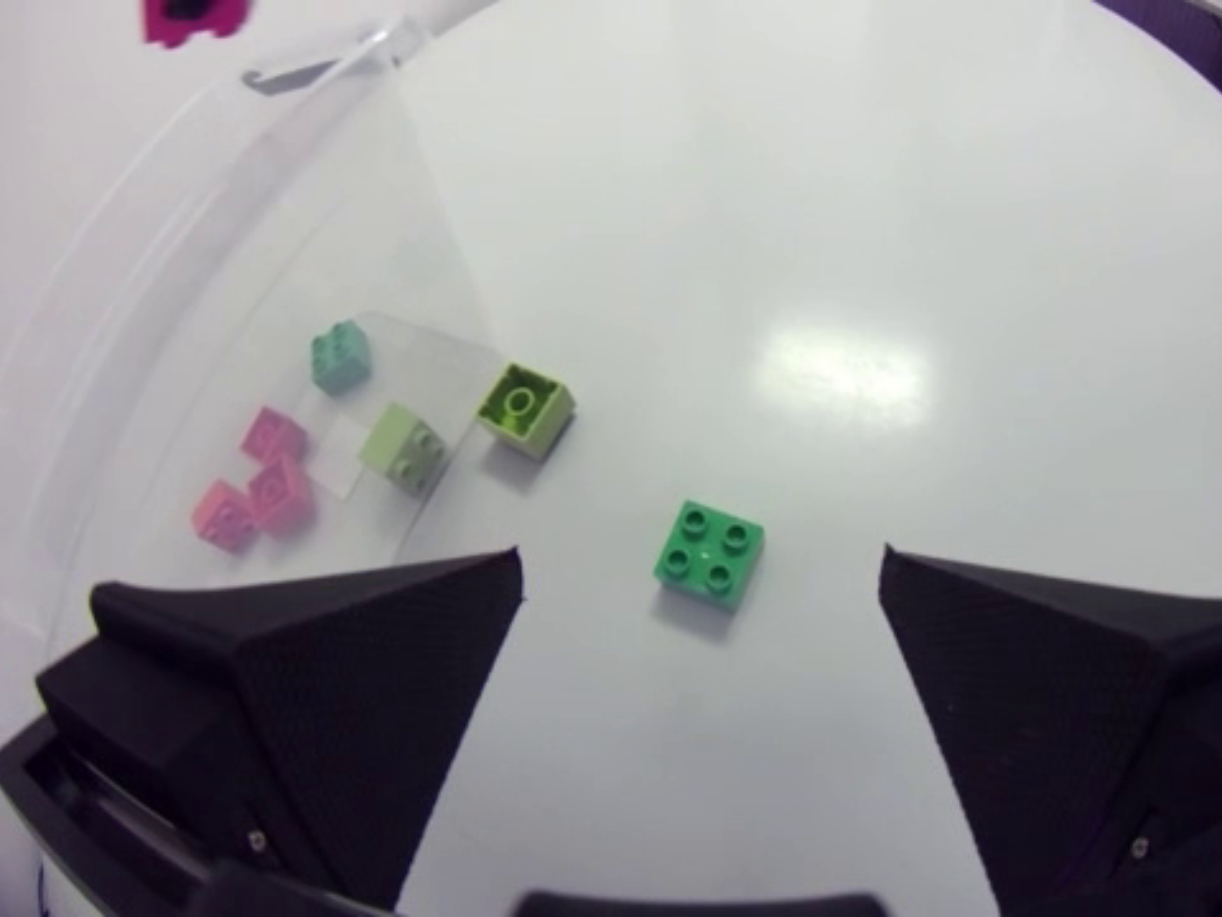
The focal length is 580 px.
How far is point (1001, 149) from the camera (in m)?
0.320
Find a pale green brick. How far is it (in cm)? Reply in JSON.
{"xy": [400, 452], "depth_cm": 22.3}
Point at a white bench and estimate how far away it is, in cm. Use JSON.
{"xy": [930, 255], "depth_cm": 28.1}
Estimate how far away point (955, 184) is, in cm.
30.6
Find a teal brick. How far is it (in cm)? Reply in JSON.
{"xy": [337, 357], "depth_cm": 17.0}
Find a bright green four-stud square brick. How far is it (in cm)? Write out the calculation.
Position in the image: (709, 554)
Endpoints: (667, 536), (752, 572)
Apparent size = √((752 − 667)² + (572 − 536)²) = 92 px
Real size ≈ 3.4 cm
Distance = focal length × real size ÷ apparent size = 580 × 3.4 ÷ 92 = 21.4 cm
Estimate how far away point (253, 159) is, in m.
0.103
